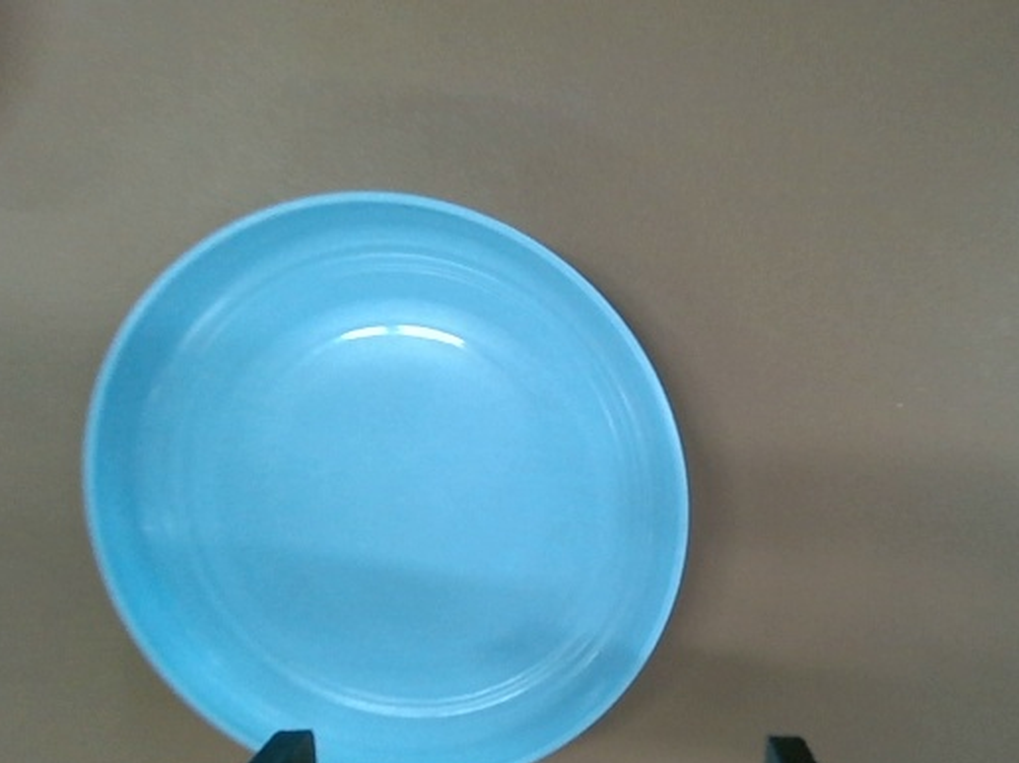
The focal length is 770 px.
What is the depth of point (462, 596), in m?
0.268
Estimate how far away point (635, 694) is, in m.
0.278
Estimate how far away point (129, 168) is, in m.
0.255
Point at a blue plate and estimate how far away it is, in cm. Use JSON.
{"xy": [387, 487], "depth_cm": 26.4}
